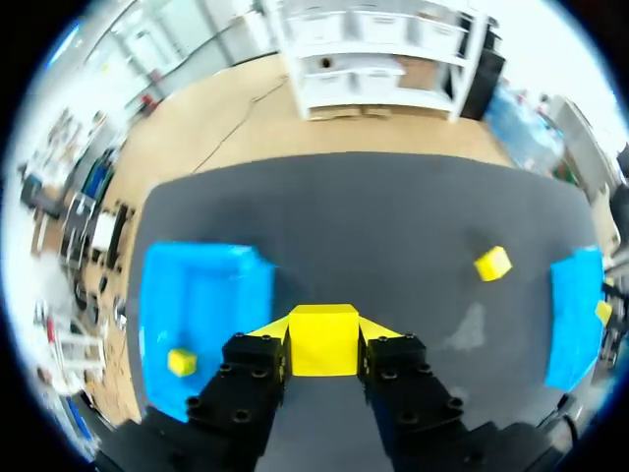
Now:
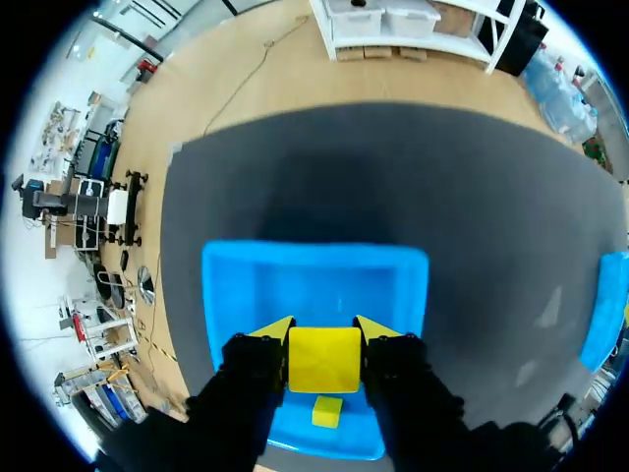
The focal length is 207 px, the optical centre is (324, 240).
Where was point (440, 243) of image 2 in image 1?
[304, 257]
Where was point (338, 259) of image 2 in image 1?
[205, 250]
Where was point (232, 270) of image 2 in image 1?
[164, 266]
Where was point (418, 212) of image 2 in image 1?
[287, 234]
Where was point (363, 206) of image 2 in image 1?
[250, 231]
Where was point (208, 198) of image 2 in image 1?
[165, 223]
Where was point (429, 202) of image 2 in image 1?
[298, 226]
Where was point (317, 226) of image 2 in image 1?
hidden
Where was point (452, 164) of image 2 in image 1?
[323, 196]
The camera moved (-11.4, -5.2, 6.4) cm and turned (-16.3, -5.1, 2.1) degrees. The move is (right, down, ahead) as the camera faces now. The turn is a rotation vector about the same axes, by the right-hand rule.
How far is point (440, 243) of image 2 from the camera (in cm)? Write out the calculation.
Same point in image 1: (304, 257)
Lens distortion: too large to triangulate
Estimated depth: about 17.7 cm
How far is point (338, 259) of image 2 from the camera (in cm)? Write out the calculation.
Same point in image 1: (205, 250)
Lens distortion: too large to triangulate
Estimated depth: about 12.9 cm
